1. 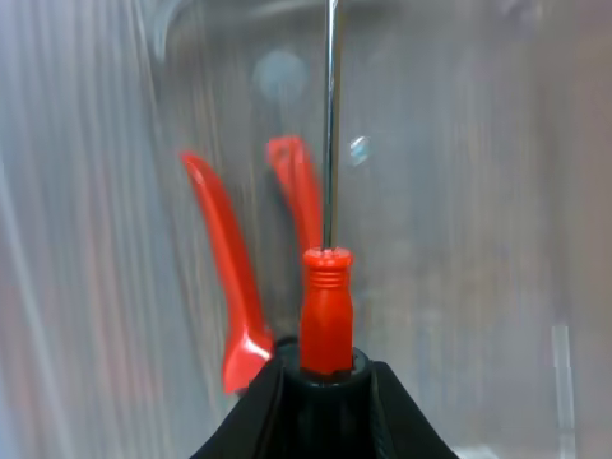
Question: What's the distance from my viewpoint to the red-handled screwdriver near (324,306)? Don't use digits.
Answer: Eight centimetres.

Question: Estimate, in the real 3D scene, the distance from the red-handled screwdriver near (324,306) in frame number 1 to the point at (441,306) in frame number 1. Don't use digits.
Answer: Twelve centimetres.

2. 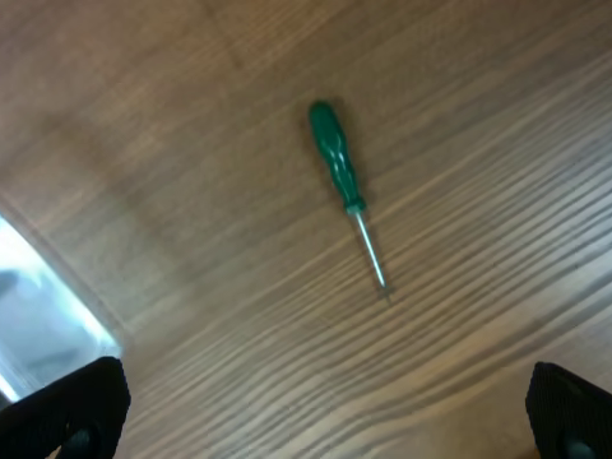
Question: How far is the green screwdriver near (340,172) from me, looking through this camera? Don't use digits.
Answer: Twenty-six centimetres.

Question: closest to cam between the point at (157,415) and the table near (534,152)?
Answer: The table near (534,152).

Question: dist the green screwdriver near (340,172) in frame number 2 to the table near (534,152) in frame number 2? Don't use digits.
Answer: Thirteen centimetres.

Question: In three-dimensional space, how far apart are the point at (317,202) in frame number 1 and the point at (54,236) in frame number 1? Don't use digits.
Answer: Eleven centimetres.

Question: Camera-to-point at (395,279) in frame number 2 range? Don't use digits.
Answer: Twenty-eight centimetres.

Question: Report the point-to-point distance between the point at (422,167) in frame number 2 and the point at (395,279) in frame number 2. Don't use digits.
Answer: Eight centimetres.

